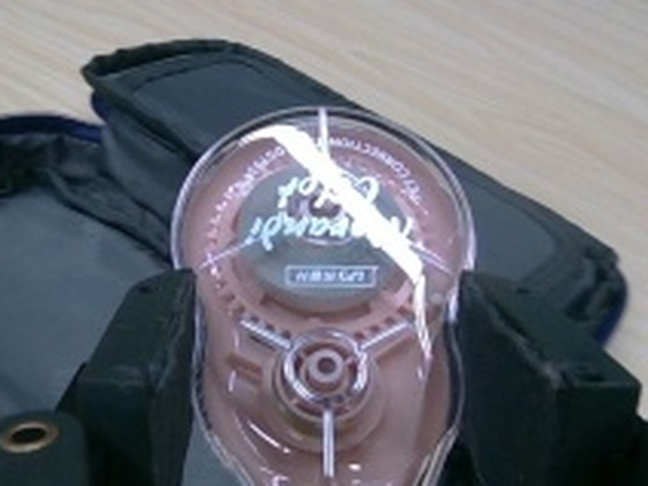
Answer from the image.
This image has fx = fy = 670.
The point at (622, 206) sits 30 cm from the camera.
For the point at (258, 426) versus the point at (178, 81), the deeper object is the point at (178, 81).
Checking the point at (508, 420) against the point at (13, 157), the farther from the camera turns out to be the point at (13, 157).
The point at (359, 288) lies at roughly 9 cm from the camera.
